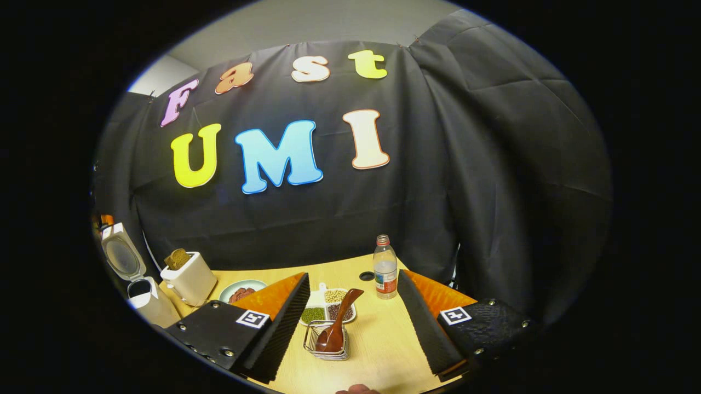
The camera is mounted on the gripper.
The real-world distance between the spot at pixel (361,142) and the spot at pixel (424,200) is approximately 0.393m.
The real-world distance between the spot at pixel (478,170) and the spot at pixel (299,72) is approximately 0.964m.
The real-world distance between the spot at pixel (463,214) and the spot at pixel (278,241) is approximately 0.774m.
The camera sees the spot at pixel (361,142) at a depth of 0.712m.
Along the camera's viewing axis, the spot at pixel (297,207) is 0.691m out.
